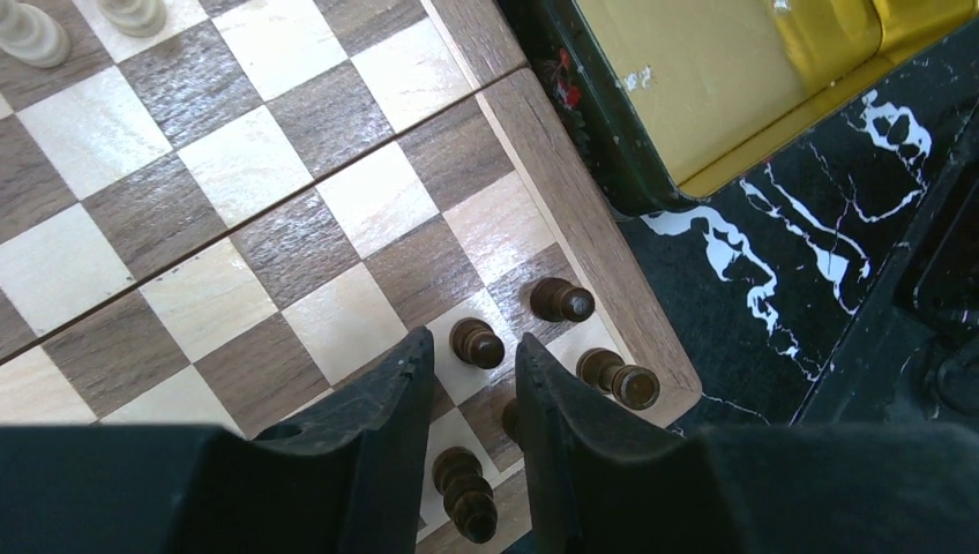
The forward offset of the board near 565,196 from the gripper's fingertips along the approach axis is 0.06 m.
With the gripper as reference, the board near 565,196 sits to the right.
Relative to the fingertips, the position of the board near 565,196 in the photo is higher.
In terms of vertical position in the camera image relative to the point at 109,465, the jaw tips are further up.
